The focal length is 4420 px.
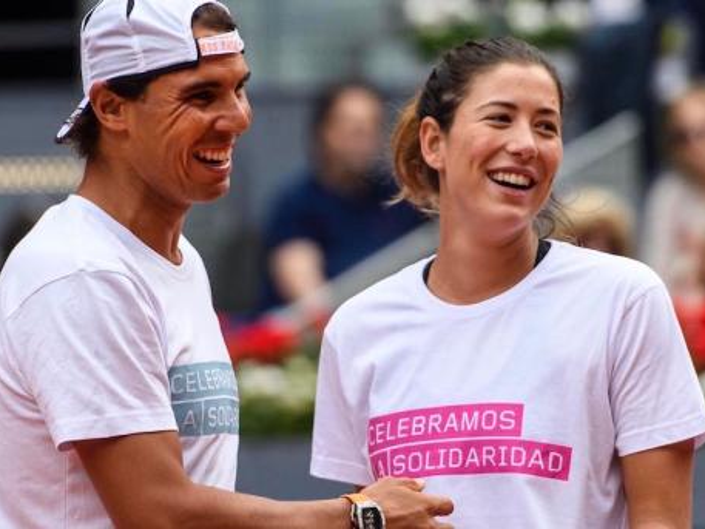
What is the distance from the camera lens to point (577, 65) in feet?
78.4

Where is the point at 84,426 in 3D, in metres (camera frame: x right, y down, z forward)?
(-0.47, 0.28, 7.77)

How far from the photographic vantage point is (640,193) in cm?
2286

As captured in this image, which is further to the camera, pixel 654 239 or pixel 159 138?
pixel 654 239

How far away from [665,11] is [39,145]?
4.93 m

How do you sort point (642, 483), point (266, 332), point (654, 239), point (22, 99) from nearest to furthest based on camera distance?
point (642, 483), point (266, 332), point (654, 239), point (22, 99)

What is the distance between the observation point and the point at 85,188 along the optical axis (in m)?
8.38

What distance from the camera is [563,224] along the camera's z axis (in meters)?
8.99

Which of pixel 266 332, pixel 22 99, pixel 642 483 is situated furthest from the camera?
pixel 22 99

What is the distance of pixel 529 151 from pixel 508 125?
0.39 feet

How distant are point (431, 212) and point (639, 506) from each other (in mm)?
1249

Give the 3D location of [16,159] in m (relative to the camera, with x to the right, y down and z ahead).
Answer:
(-1.97, -0.62, 25.92)

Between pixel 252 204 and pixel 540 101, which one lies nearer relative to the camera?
pixel 540 101

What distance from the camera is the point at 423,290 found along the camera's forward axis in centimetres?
864

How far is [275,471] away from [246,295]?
6.15 metres

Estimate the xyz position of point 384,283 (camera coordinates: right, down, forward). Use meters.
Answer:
(0.06, 0.04, 8.77)

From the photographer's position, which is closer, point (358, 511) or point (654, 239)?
point (358, 511)

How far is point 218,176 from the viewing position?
27.2ft

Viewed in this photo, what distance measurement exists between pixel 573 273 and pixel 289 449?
24.6 ft

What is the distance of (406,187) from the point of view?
903cm

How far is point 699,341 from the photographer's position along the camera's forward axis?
16.8 m

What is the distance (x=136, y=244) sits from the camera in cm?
825

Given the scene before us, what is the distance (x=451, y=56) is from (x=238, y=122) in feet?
1.98
